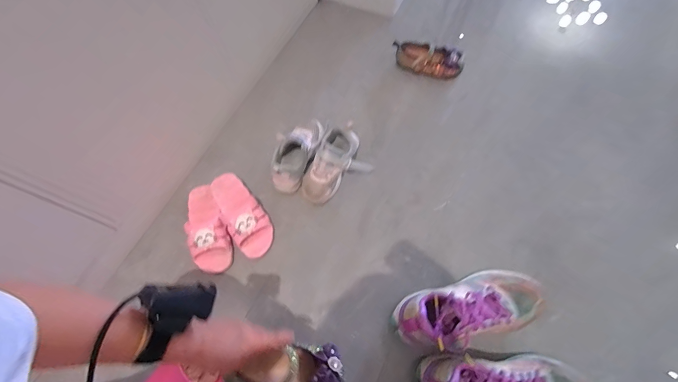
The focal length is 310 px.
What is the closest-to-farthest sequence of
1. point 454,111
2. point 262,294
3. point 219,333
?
point 219,333 < point 262,294 < point 454,111

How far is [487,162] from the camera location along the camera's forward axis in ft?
2.346

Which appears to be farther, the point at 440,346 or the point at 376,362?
the point at 376,362

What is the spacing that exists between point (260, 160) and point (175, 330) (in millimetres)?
507

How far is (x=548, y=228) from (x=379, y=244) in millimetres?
362

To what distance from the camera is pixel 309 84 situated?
85.1 centimetres

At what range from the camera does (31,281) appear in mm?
560

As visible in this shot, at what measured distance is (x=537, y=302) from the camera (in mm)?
547

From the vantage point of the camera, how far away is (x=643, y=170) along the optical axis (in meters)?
0.697

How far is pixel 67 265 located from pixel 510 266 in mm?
861

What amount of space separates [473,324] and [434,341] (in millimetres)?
67

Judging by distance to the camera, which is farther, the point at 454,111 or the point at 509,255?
the point at 454,111

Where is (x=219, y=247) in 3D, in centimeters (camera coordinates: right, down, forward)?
(-24.9, 11.8, 65.3)

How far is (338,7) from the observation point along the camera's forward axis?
994 mm

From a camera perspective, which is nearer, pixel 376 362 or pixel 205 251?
pixel 376 362

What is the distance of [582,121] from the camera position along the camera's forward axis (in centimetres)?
74.9

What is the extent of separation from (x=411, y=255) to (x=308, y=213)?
0.775 feet

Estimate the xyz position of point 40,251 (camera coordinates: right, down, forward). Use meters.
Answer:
(-0.527, 0.107, 0.554)

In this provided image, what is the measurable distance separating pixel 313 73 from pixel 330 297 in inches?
23.22

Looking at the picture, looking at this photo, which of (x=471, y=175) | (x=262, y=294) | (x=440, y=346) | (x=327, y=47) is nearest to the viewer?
(x=440, y=346)

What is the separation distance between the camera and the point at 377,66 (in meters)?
0.869

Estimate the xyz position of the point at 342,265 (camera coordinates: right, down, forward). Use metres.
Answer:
(0.008, 0.153, 0.645)

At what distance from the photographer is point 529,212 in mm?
681
